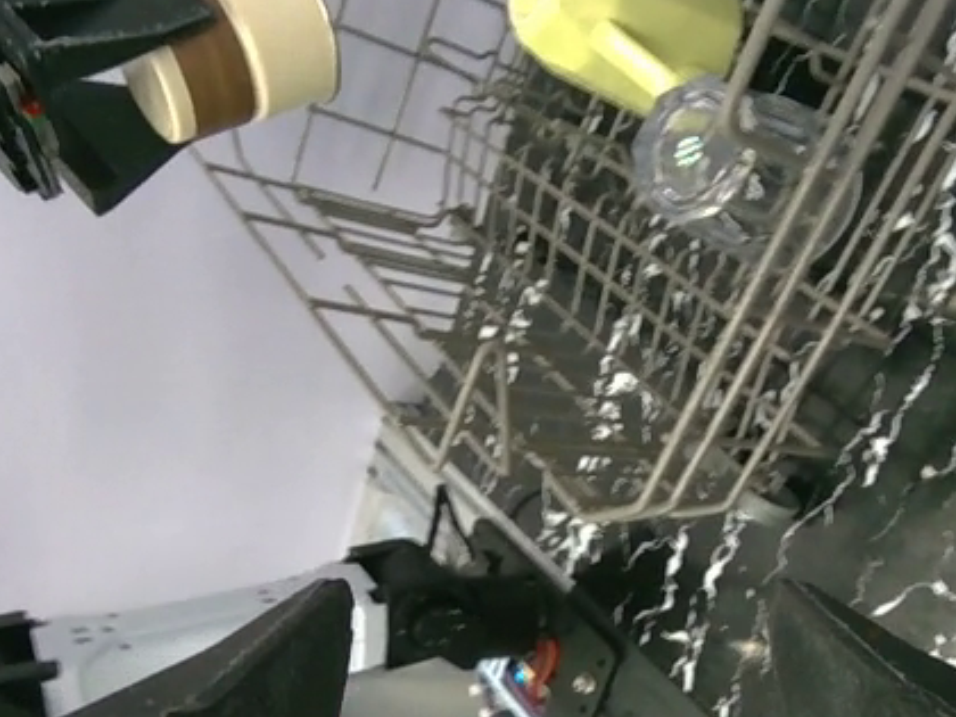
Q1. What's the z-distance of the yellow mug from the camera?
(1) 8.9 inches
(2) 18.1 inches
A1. 2

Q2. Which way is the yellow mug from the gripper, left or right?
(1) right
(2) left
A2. 1

